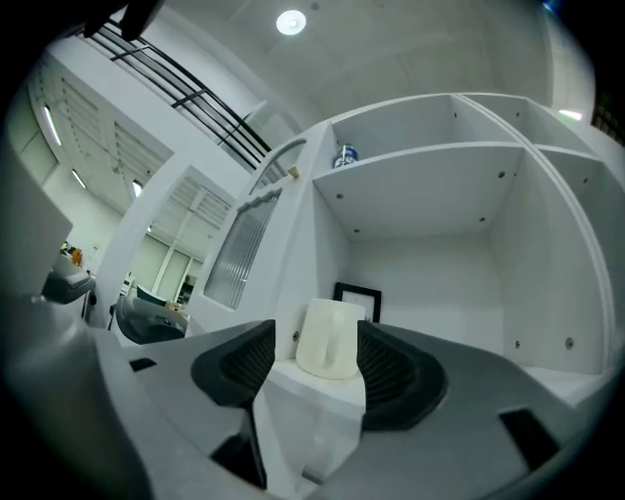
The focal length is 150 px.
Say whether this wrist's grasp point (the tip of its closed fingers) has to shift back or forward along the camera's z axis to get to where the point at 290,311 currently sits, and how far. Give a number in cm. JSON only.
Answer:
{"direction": "forward", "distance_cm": 8.8}

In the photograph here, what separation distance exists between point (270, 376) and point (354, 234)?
359 mm

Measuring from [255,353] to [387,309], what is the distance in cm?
31.5

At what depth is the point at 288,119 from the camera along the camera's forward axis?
2647 millimetres

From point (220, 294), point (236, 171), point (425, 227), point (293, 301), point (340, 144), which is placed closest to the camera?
point (293, 301)

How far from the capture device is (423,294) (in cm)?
27.8

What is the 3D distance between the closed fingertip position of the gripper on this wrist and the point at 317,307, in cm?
7.3

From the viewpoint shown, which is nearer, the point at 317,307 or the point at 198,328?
the point at 317,307

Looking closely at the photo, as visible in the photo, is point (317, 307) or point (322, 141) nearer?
point (317, 307)

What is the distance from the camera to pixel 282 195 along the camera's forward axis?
270 mm

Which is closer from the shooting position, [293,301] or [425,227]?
[293,301]

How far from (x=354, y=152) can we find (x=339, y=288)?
1.161 ft

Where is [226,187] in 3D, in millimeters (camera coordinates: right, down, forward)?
(-983, -687, 1451)

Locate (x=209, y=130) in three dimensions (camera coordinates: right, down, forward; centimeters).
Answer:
(-158.3, -180.8, 160.1)

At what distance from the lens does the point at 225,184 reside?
1441 millimetres

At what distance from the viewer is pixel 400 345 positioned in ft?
0.221

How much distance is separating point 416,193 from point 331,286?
0.824 ft

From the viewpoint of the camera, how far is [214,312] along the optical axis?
0.216 m

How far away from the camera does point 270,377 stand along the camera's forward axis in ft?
0.433

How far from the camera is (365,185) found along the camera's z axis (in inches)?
9.93

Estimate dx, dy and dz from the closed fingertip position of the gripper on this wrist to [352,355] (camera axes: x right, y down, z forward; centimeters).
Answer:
(4.8, 6.1, 2.8)

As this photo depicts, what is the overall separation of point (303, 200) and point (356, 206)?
0.129m

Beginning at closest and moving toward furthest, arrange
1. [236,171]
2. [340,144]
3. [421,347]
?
[421,347]
[340,144]
[236,171]

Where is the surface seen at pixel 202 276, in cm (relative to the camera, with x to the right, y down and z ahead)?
(-27.6, 6.9, 31.4)

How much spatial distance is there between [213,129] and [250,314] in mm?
2761

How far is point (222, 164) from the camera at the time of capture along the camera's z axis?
1.401 metres

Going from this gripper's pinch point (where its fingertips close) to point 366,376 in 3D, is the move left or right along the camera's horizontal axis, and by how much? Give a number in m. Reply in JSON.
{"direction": "right", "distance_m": 0.048}
